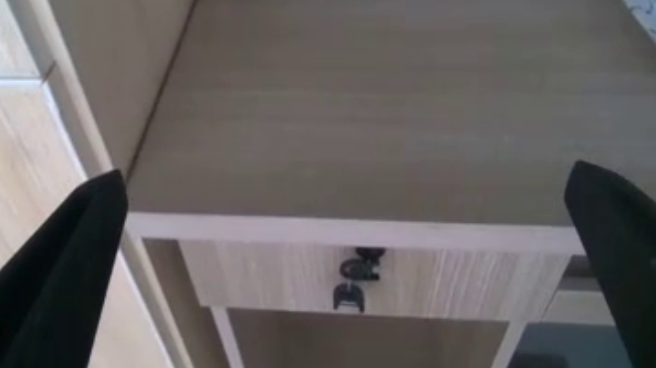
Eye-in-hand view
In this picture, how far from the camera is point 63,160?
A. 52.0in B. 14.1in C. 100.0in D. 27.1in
B. 14.1in
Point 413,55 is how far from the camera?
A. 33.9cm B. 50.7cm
B. 50.7cm
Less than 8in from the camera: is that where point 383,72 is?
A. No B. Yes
A. No
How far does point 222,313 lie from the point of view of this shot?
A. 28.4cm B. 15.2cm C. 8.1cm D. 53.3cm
D. 53.3cm
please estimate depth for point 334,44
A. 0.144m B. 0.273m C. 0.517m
C. 0.517m
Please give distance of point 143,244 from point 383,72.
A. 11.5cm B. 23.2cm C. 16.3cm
B. 23.2cm
